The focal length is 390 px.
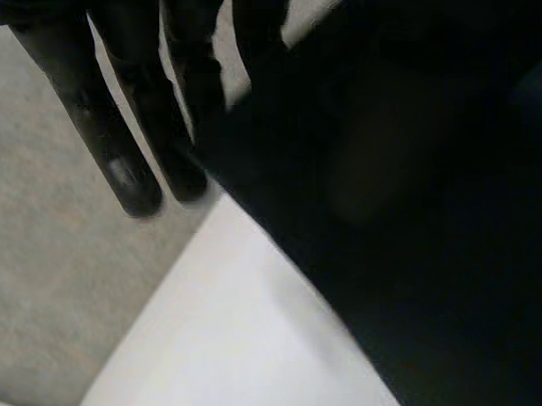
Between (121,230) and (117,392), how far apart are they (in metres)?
0.201

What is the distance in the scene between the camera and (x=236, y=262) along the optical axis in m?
0.404

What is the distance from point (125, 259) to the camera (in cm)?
52.2

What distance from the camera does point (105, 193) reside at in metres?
0.498

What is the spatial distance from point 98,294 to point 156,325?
110 mm

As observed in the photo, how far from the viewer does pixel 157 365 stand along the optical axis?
0.405m

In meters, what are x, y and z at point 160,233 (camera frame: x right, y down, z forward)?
(-0.151, 0.042, 0.531)

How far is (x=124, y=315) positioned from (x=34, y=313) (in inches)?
4.51

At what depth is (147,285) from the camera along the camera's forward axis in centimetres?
53.8

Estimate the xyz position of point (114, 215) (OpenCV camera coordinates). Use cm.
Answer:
(-20.5, 1.7, 50.6)

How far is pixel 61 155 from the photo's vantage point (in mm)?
472

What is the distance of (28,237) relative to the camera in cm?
47.6

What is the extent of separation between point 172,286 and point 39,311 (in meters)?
0.182

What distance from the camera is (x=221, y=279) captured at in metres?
0.407

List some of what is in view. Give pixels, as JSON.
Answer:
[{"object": "shorts", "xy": [432, 226]}]
